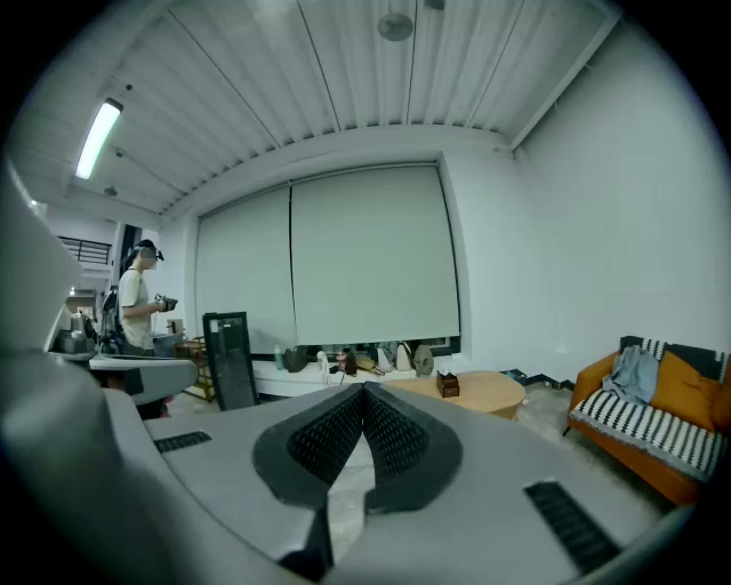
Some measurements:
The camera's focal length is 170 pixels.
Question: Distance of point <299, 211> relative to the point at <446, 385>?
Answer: 2.17 metres

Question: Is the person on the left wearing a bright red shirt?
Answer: No, the shirt is pale.

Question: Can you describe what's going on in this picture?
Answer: A wide, rounded view from a gripper shows a white room with covered windows, a person in a cap standing on the left holding something, and an orange sofa on the right.

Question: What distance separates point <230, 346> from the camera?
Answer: 1.22 metres

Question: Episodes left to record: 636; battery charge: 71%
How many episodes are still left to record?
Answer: There are 636 episodes left to record.

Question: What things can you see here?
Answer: There are gripper fingers, a person, window blinds, a wooden table, a dark framed panel, assorted items on a ledge, a ceiling light, and a sofa with a cushion and a striped cover.

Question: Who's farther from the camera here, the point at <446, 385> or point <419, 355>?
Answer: point <419, 355>

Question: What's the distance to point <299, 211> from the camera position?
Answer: 1.84 metres

